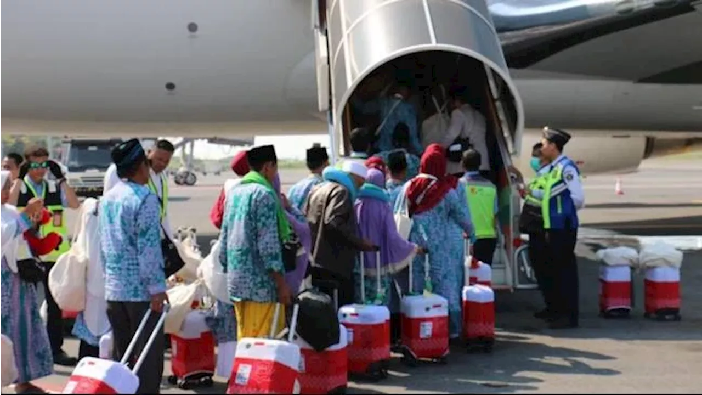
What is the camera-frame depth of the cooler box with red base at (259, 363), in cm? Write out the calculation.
Edges: (232, 366), (302, 366)
Actual size parallel to the image plane: about 35.4 cm
Size in pixels = 302 - 232 = 70 px
Focal length: about 1010 px
Distance from the camera = focal length * actual size / size in pixels = 1010 * 35.4 / 70 = 510.8 cm
